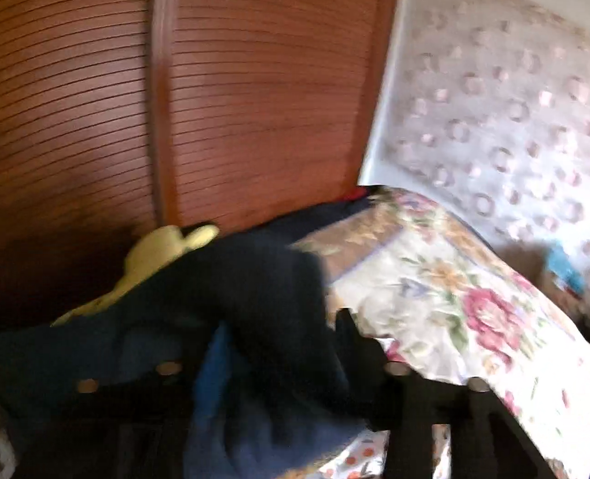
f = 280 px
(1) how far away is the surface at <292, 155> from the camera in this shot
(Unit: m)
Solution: The depth is 0.834 meters.
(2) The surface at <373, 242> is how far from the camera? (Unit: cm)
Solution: 81.6 centimeters.
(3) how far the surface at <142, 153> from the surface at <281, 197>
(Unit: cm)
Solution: Straight line: 45.8 centimeters.
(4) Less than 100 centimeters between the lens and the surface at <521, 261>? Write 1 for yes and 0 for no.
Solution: 0
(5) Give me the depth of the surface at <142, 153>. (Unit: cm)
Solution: 56.0 centimeters from the camera.
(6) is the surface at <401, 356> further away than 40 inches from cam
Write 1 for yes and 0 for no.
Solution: 0
